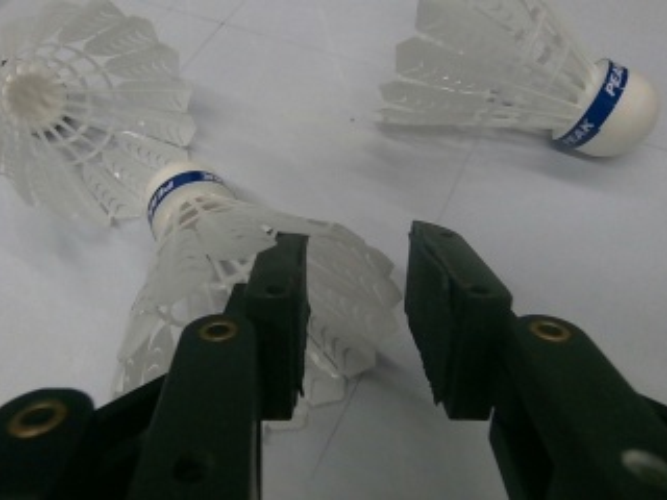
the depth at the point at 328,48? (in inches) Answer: 7.2
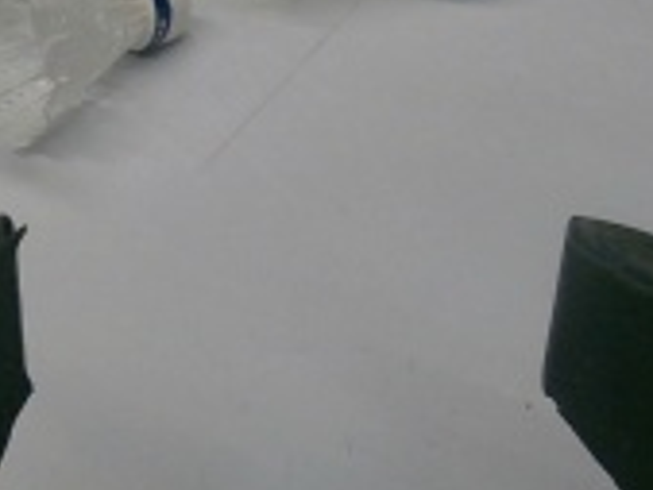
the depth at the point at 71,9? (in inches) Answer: 9.1
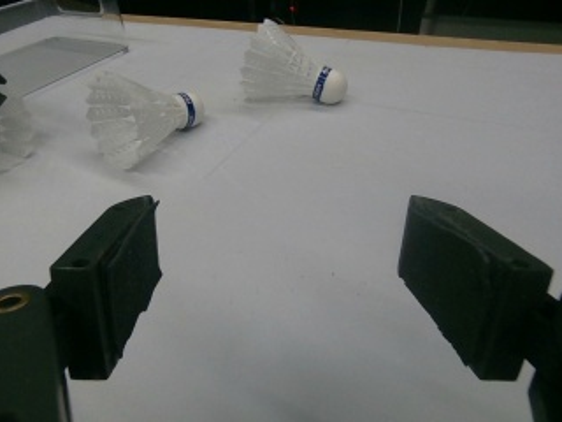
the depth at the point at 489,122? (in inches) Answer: 11.1
